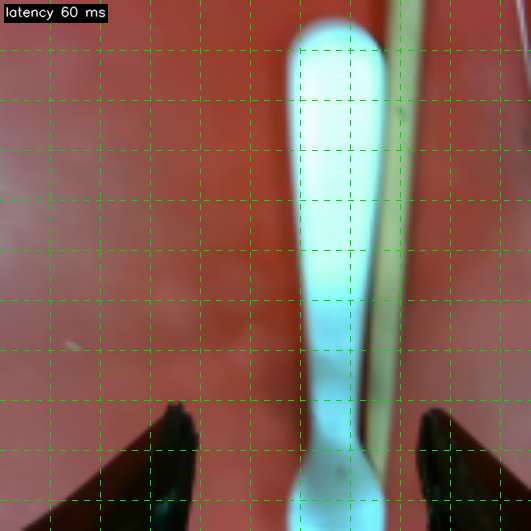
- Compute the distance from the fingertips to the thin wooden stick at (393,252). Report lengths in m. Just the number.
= 0.050
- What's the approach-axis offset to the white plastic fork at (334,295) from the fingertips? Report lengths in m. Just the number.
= 0.033
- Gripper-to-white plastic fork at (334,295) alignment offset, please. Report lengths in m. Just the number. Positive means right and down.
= (+0.007, -0.014)
